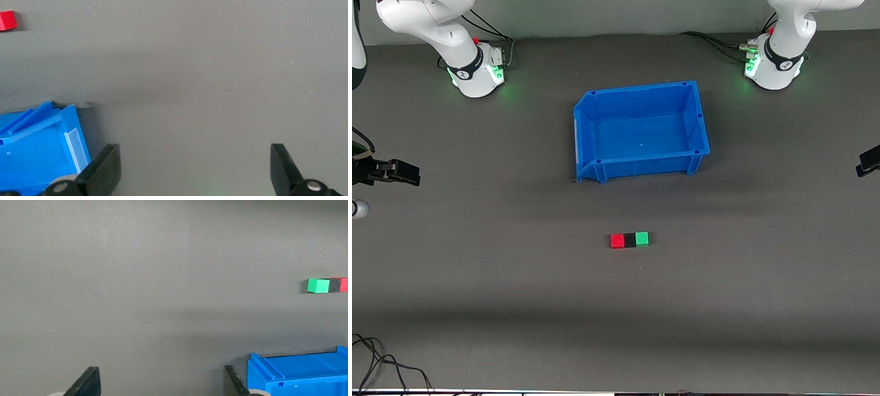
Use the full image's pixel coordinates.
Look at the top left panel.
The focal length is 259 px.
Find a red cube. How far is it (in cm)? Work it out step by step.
Position in the image: (3, 21)
Opposite edges: (3, 11), (5, 31)
Size in pixels = √((5 − 3)² + (31 − 11)²) = 20 px
True size ≈ 4.0 cm
Distance from the camera = focal length × true size / size in pixels = 259 × 4.0 / 20 = 51.8 cm
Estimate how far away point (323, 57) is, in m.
0.58
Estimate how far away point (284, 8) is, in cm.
54.4
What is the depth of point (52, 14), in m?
0.54
